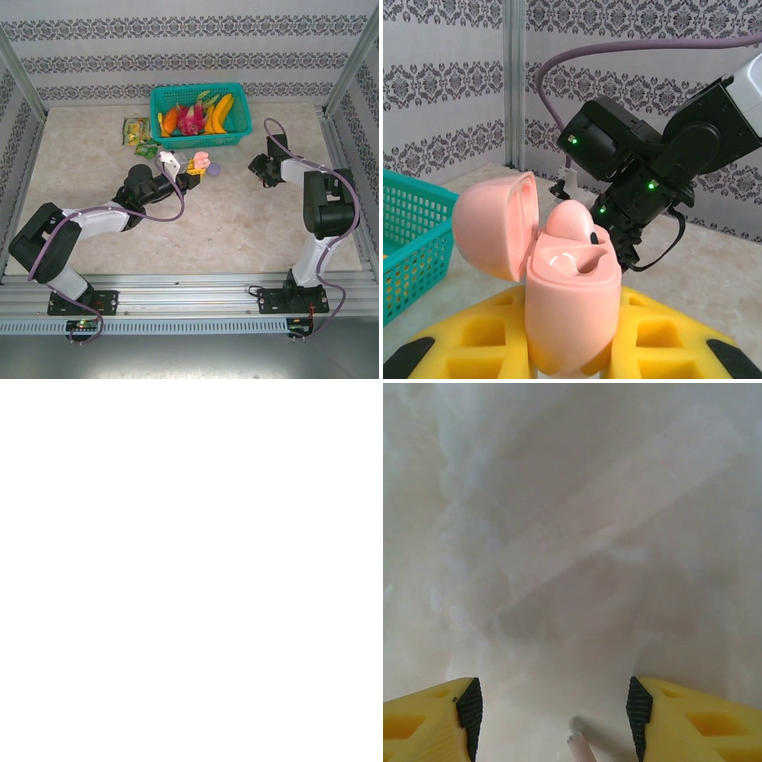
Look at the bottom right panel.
**Question:** to get to the thin pale pink stub at pixel (580, 747), which way does the gripper go and how far on each axis
I need it in m.
**Answer:** right by 0.008 m, then down by 0.023 m, then back by 0.001 m

